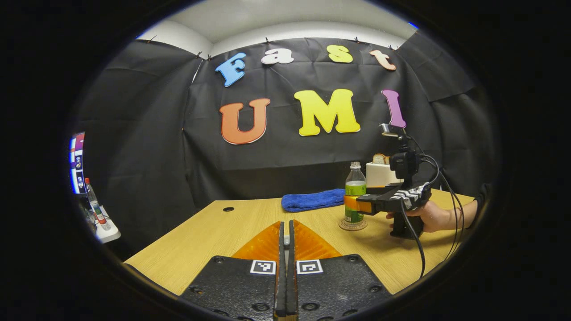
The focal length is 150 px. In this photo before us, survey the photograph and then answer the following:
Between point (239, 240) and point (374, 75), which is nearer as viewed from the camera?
point (239, 240)

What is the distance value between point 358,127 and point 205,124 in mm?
881

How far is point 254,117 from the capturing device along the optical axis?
2.393 feet

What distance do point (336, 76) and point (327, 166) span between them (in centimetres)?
62.7

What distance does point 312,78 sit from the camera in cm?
69.3

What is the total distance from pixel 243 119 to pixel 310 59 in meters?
0.650

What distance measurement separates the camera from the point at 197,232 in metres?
0.330

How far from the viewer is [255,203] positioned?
0.644 meters

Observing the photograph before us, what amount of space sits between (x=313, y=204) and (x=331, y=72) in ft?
2.824

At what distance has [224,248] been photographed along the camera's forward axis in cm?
26.9

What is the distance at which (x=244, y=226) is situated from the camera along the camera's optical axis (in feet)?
1.316

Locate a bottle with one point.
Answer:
[94, 205]

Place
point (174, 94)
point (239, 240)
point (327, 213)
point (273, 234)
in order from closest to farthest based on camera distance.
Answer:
point (273, 234) → point (239, 240) → point (327, 213) → point (174, 94)

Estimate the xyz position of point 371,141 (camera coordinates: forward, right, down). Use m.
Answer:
(0.668, 0.468, -0.134)

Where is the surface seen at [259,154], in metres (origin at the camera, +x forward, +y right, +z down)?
(0.712, -0.129, -0.055)

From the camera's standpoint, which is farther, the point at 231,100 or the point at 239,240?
the point at 231,100

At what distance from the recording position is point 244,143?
723 mm

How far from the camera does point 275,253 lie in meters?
0.086
